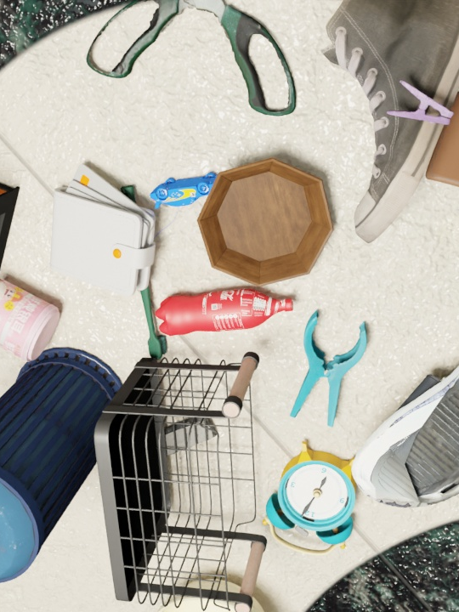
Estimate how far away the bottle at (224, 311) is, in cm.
80.2
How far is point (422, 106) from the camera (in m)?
0.62
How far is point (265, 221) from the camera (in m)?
0.74
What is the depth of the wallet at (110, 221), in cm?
78.9
